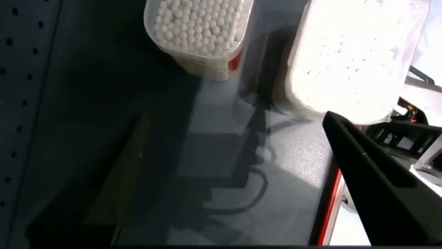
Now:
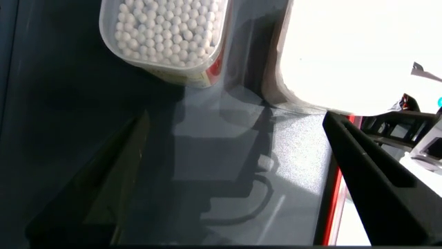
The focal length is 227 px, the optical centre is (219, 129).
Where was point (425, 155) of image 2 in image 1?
[430, 167]
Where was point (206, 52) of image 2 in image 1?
[230, 45]
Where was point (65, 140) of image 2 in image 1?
[94, 119]
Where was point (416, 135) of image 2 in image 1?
[422, 148]
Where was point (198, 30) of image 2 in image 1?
[225, 26]
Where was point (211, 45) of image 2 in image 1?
[235, 40]
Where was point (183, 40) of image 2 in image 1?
[211, 34]
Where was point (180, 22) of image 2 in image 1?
[210, 19]
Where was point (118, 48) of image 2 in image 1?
[156, 37]
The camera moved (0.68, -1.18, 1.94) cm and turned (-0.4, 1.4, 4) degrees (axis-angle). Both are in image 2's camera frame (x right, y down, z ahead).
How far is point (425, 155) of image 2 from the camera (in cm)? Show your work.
Same point in image 1: (430, 167)
Lens distortion: small
With the camera's turn undone = (430, 167) rotated by (0.4, -1.4, -4) degrees = (422, 150)
Disparity in y = 150 − 155 = -5 px, too small to triangulate
Estimated depth ≈ 63.0 cm
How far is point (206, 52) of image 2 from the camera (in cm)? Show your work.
Same point in image 1: (230, 45)
Lens distortion: small
With the camera's turn undone = (230, 45) rotated by (0.4, -1.4, -4) degrees = (219, 43)
Disparity in x = 219 − 206 = 13 px
Pixels from centre = 219 − 219 = 0 px
Depth = (focal length × move right − pixels from centre × move ahead) ÷ disparity = (227 × 0.68 − 0 × 1.94) ÷ 13 = (154.36 − 0) ÷ 13 = 154.36 ÷ 13 = 11.9 cm
